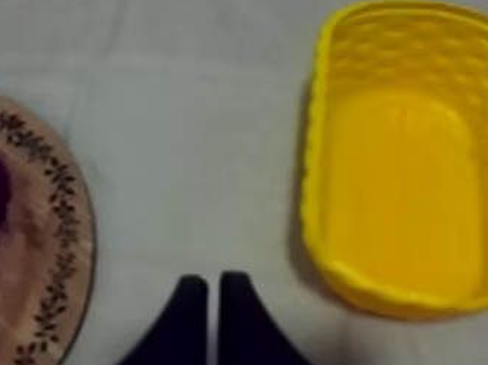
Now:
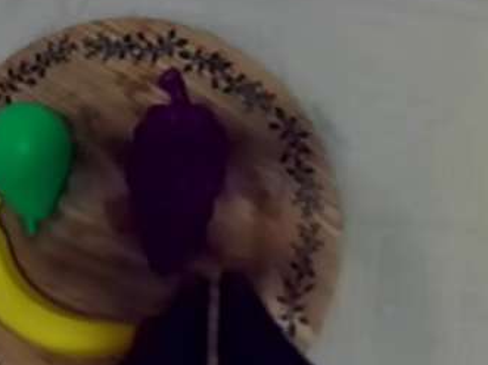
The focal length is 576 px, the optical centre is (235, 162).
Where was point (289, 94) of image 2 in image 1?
[67, 147]
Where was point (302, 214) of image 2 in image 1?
[61, 245]
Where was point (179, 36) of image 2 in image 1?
out of view
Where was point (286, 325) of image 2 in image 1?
[39, 342]
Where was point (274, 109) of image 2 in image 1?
[51, 158]
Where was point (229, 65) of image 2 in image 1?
[22, 124]
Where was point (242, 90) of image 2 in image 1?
[29, 144]
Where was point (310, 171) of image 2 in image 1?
[71, 209]
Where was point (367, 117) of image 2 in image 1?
[134, 167]
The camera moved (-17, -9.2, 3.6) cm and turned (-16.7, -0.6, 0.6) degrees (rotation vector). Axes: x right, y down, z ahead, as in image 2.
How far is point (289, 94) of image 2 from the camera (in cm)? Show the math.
Same point in image 1: (67, 147)
Lens distortion: too large to triangulate
Depth ≈ 38.8 cm
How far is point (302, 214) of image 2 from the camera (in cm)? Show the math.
Same point in image 1: (61, 245)
Lens distortion: too large to triangulate
Depth ≈ 37.9 cm
